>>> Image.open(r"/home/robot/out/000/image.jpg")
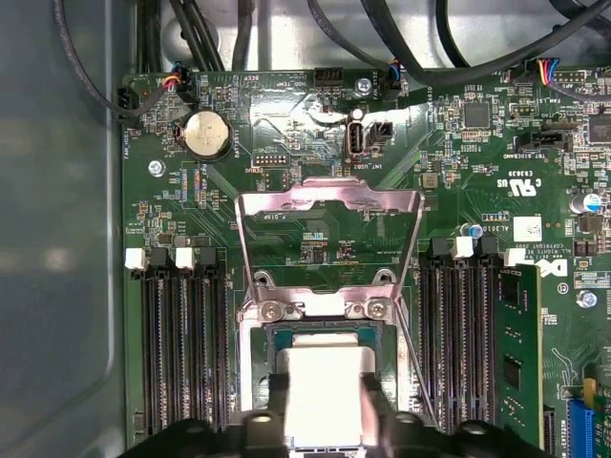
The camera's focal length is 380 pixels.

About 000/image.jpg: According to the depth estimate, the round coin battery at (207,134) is 16.6 cm from the camera.
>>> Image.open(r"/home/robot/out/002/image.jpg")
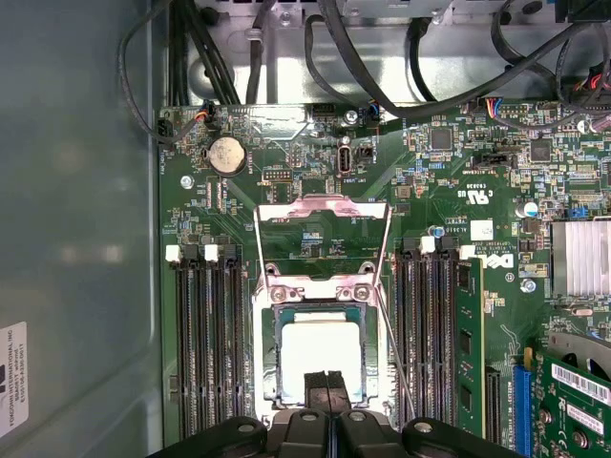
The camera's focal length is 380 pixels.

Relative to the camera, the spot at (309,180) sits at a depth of 21.7 cm.
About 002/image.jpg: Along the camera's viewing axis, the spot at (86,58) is 14.8 cm out.
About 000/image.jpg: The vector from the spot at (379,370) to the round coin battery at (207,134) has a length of 12.9 cm.
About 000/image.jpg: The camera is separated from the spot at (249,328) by 16.9 cm.
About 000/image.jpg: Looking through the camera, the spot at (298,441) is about 16.5 cm away.
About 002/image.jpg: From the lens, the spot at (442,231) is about 20.9 cm away.
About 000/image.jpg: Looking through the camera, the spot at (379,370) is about 16.9 cm away.
